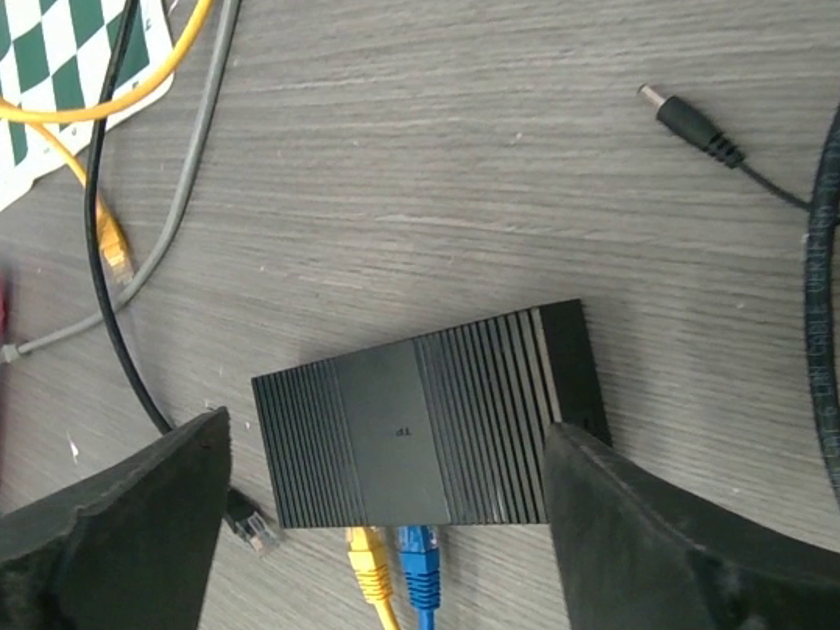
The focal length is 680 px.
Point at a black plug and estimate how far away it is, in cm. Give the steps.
Pixel: (680, 117)
Opposite edges: (639, 90), (742, 158)
Apparent size = √((742 − 639)² + (158 − 90)²) = 123 px
True size ≈ 3.6 cm
Distance = focal length × true size ÷ apparent size = 680 × 3.6 ÷ 123 = 19.9 cm
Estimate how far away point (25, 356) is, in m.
0.497
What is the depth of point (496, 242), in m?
0.235
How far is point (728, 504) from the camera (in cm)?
19.5
